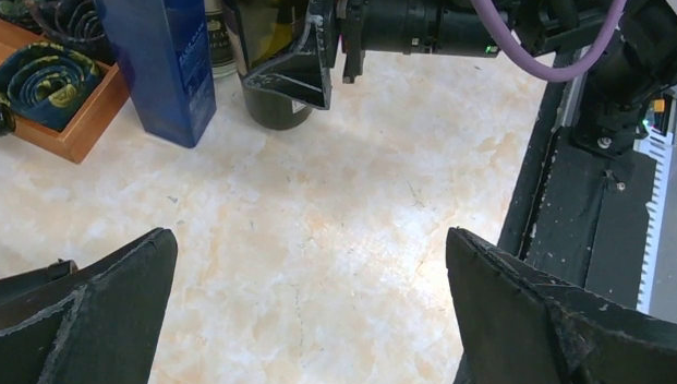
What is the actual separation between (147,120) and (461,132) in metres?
0.338

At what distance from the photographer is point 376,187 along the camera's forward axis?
1.626 feet

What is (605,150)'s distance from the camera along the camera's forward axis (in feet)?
1.789

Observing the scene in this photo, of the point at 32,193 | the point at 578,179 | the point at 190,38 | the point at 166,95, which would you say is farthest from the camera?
the point at 578,179

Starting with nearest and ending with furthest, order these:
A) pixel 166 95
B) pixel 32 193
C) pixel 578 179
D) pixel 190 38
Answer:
pixel 190 38 → pixel 166 95 → pixel 32 193 → pixel 578 179

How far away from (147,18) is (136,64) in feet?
0.206

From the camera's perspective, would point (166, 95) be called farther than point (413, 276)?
No

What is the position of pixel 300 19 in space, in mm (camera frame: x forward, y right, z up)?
(353, -29, 131)

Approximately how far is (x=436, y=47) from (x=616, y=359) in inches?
12.54

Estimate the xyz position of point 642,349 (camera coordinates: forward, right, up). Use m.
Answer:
(0.065, 0.040, -0.021)

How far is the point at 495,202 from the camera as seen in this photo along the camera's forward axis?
0.511 m

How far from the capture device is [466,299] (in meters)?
0.133

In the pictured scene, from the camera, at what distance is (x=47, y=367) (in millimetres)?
75

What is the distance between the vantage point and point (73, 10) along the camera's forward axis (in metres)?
0.457

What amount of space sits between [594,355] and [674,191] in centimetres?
58.1

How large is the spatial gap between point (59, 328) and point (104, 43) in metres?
0.430

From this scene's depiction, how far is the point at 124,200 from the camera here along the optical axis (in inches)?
17.59

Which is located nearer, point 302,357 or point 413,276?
point 302,357

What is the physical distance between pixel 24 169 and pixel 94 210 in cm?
8.4

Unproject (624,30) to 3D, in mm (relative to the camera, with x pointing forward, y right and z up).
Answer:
(496, 293, 167)

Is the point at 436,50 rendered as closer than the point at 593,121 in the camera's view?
Yes

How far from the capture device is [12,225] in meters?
0.420

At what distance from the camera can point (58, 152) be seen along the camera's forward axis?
439 millimetres
